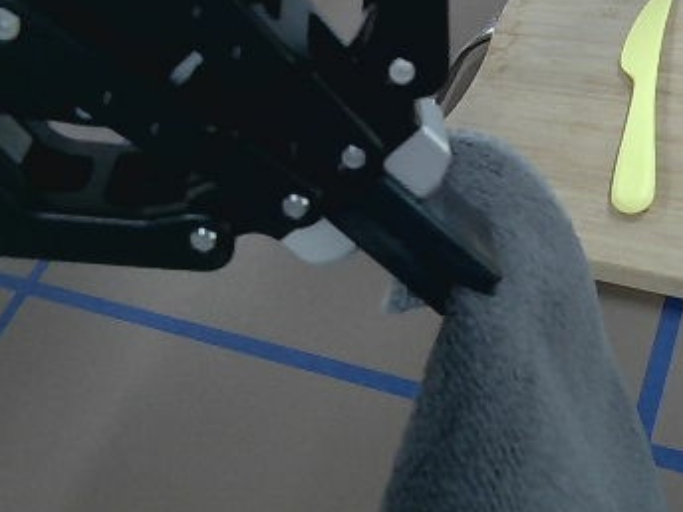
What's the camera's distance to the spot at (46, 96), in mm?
151mm or so.
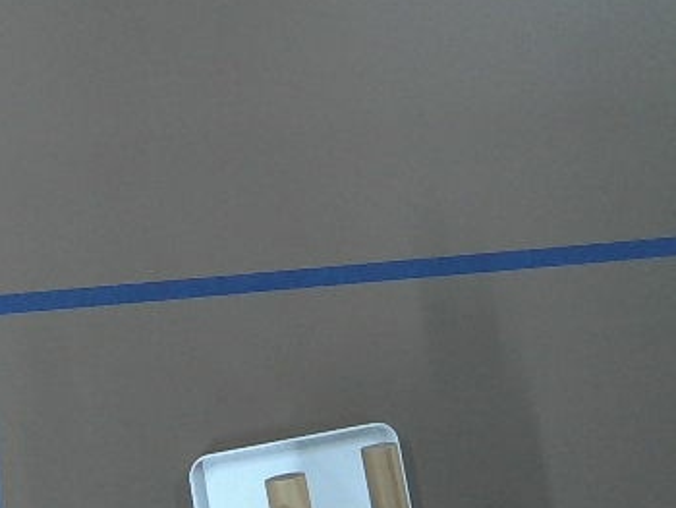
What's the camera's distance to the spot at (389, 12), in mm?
489mm or so.
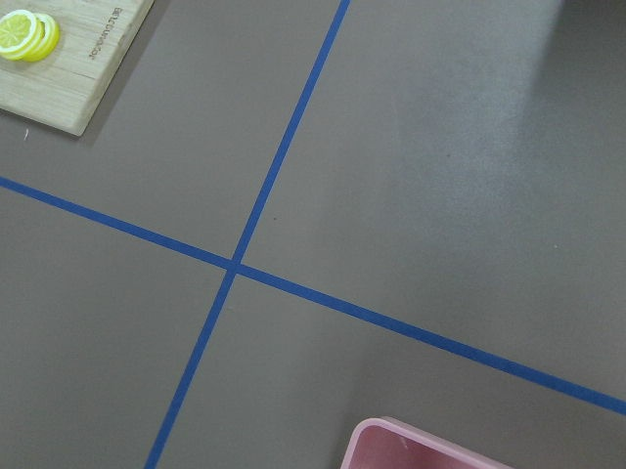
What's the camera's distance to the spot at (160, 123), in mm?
492mm or so.
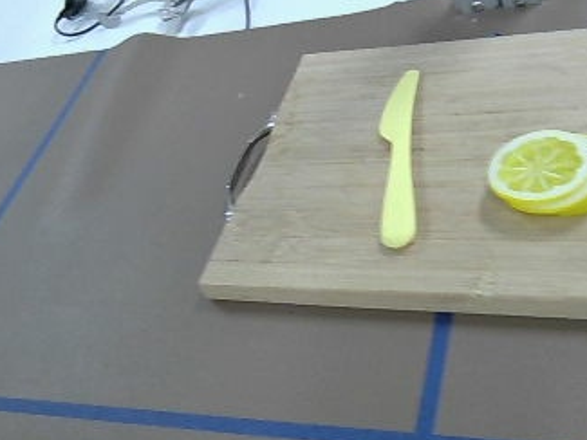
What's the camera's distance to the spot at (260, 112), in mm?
703mm or so.
